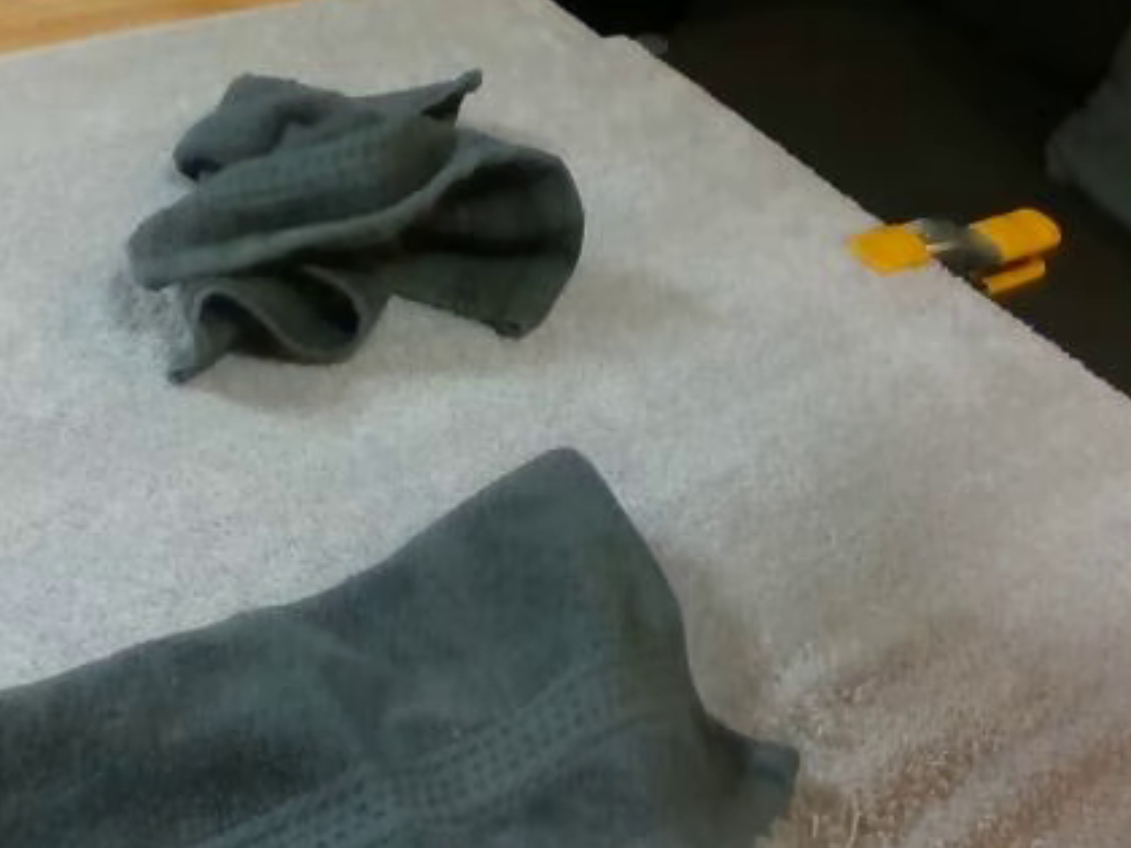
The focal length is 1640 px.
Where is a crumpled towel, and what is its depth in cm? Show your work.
Pixel: (359, 216)
Opposite edges: (129, 236), (573, 188)
Apparent span = sqrt((573 - 129)^2 + (236 - 188)^2) = 447 px
True span: about 17.1 cm
Depth = focal length * true span / apparent span = 1640 * 17.1 / 447 = 62.7 cm
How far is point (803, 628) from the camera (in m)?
0.555
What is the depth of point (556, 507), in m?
0.539
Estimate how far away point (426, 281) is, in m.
0.630
